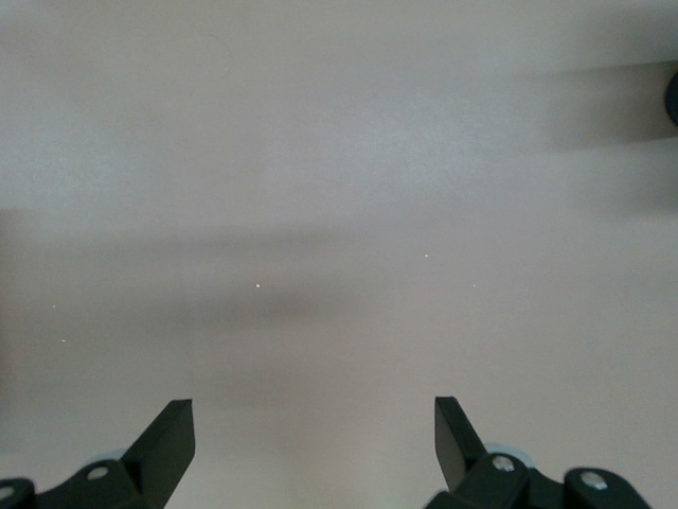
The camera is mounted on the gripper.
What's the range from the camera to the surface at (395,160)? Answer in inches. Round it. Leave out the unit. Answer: 22
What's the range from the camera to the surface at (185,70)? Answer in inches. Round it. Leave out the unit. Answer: 22
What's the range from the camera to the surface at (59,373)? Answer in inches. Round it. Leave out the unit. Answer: 25
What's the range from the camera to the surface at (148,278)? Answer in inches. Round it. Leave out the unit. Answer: 24
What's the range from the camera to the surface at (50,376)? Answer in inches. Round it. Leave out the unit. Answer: 25
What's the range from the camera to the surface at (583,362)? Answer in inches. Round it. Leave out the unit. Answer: 24
